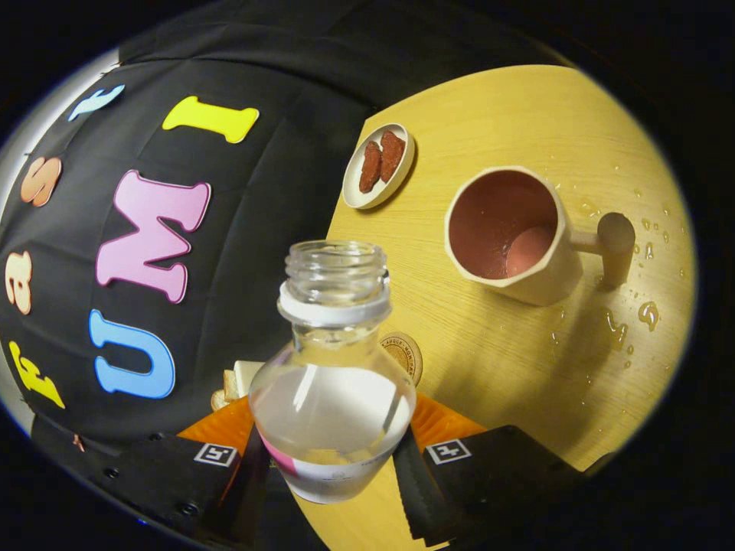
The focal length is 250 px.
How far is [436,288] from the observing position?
0.30 meters

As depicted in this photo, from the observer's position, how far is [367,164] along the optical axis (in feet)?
1.57

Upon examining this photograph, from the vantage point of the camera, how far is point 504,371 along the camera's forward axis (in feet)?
0.63

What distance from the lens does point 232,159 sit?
0.55 m

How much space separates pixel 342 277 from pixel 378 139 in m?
0.57

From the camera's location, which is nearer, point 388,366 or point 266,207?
point 388,366

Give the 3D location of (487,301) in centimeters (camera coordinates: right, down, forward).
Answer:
(12.5, 2.9, 23.8)

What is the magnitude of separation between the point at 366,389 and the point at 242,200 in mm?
658

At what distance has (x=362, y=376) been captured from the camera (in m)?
0.08

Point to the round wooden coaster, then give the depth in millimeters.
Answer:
(404, 354), 297 millimeters

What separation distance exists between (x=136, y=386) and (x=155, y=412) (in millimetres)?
123

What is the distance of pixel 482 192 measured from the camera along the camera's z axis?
16.5 centimetres

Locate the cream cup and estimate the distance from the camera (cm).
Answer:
(511,234), 20.1 cm

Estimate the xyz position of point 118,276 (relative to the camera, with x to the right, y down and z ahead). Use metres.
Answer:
(-0.658, -0.007, 0.419)

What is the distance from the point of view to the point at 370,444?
0.07 metres

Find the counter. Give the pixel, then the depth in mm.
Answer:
(527, 366), 175 mm

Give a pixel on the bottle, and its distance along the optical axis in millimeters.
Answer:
[331,398], 75 millimeters

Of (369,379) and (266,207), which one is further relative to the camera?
(266,207)

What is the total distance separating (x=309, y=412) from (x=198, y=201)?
0.67 metres

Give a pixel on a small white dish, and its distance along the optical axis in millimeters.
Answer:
(377,166), 444 millimeters

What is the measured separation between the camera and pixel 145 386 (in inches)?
18.00

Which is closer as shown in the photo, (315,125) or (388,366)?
(388,366)
